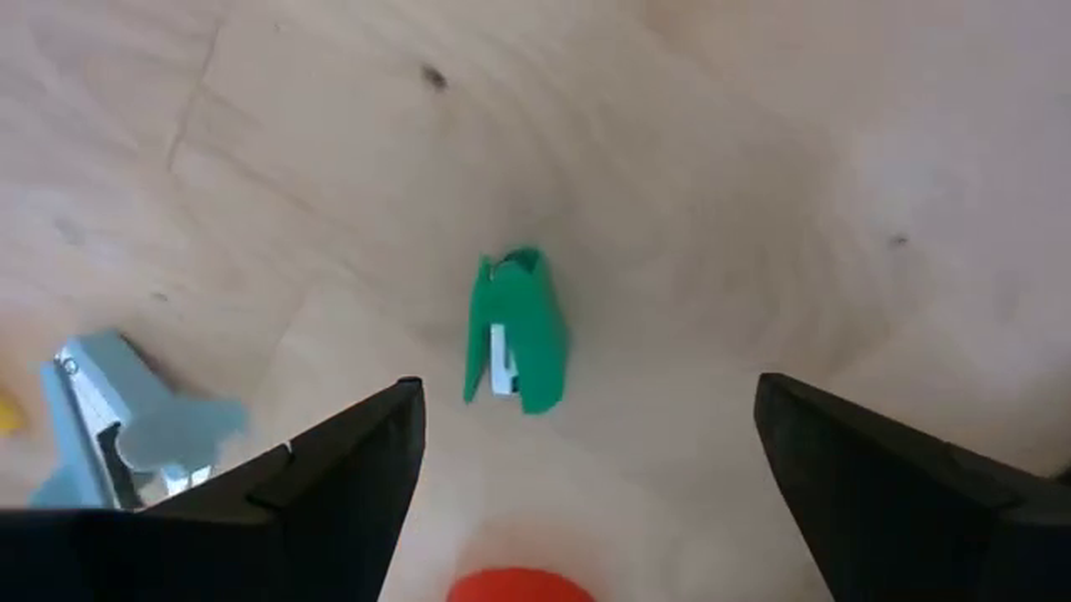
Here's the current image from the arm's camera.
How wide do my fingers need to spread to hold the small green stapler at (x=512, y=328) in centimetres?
Approximately 2.4 centimeters
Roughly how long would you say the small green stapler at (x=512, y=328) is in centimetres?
Approximately 3.6 centimeters
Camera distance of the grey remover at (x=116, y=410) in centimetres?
Approximately 14.6 centimeters
